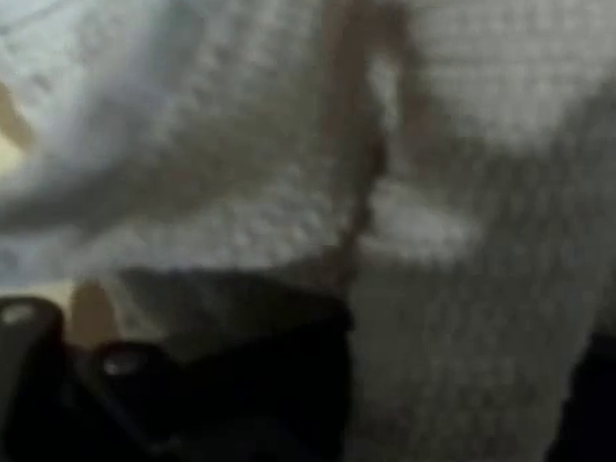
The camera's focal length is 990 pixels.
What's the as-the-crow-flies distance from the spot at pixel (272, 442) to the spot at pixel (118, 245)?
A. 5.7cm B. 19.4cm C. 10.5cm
A
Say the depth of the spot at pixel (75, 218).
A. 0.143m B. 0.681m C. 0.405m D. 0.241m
A
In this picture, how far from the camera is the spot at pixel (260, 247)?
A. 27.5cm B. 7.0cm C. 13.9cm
C
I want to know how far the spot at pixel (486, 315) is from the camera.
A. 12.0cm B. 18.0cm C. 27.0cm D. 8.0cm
A
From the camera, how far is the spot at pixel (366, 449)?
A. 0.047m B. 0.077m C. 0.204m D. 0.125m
D
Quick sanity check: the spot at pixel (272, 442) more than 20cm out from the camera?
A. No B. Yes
A
